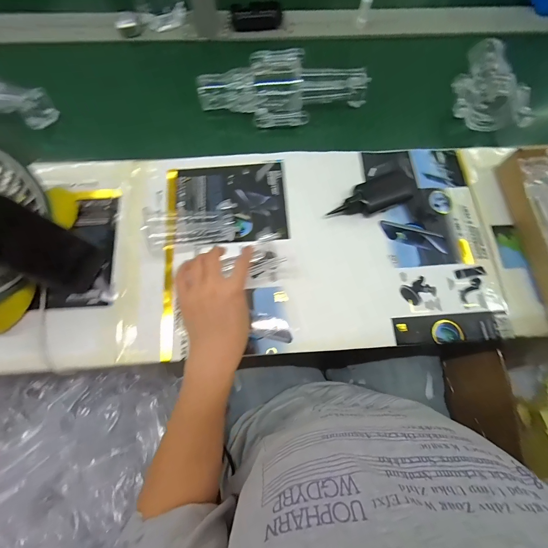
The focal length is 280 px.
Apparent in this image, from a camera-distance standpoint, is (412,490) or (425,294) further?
(425,294)

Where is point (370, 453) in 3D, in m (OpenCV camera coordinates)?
(0.088, 0.164, 0.256)

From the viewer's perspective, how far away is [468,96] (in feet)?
1.725

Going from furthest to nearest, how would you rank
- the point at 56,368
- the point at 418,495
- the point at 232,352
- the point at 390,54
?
the point at 390,54
the point at 56,368
the point at 232,352
the point at 418,495

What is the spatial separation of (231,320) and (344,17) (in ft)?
2.250

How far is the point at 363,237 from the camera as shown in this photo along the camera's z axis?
1.503 ft

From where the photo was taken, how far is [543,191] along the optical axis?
16.34 inches

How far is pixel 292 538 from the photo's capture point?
20.1cm

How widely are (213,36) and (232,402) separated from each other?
736 mm

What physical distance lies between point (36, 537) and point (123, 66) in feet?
2.598

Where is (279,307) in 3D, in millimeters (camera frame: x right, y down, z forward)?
(8, 50, 418)

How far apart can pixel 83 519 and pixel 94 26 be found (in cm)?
86.4

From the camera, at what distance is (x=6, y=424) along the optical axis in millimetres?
439

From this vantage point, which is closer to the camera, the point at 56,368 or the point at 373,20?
the point at 56,368

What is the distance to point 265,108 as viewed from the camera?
1.681ft

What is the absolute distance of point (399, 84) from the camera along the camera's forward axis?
2.188 feet

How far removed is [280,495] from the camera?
23.4 centimetres

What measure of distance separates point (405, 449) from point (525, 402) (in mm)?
512

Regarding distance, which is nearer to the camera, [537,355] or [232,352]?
[232,352]

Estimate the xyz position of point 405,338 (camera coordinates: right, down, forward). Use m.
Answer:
(0.192, 0.094, 0.410)

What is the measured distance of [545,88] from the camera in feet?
2.957

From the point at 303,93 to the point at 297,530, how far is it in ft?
1.951

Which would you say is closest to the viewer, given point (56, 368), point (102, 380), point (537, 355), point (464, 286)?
point (56, 368)
